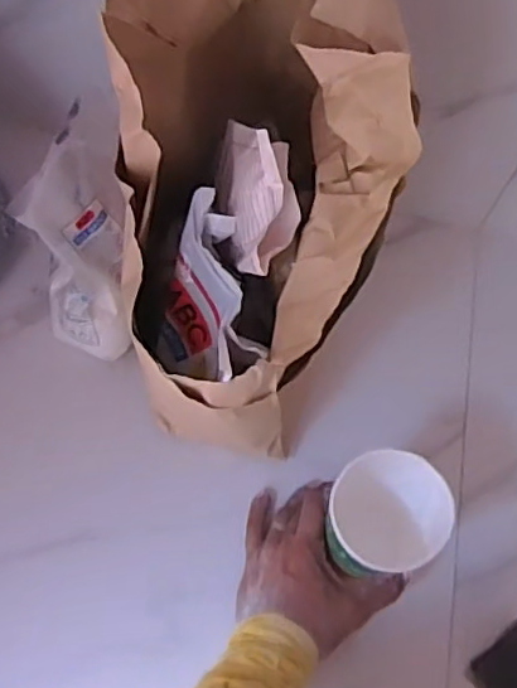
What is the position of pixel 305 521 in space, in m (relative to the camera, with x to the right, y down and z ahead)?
(0.037, 0.140, 0.586)

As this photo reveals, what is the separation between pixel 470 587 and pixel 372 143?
0.407 metres

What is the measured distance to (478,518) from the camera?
2.225ft

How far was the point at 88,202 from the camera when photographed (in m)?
0.587

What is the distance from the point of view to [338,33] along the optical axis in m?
0.452

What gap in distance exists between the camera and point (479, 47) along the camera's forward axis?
62.3 cm

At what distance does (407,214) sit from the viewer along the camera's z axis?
804 millimetres

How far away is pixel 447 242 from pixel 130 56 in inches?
18.72

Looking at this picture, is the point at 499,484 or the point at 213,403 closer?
the point at 213,403

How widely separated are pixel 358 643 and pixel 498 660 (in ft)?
0.381

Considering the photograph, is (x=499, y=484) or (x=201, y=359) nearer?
(x=201, y=359)

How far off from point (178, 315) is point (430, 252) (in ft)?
1.215

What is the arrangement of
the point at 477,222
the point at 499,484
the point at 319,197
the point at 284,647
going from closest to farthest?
1. the point at 319,197
2. the point at 284,647
3. the point at 499,484
4. the point at 477,222

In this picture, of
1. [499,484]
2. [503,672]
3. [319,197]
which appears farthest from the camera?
[499,484]

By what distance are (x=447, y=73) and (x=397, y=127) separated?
0.262 metres

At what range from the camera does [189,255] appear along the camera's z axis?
1.766 feet

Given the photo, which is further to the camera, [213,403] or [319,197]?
[213,403]

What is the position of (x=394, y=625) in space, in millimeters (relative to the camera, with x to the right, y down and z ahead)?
(112, 234, 623)

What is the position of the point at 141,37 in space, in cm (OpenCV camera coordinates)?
(-7.8, -20.5, 45.9)

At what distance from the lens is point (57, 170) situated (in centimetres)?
57.5

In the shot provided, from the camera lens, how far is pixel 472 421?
2.381 feet

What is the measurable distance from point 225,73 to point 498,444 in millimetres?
437

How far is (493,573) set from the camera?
2.148ft
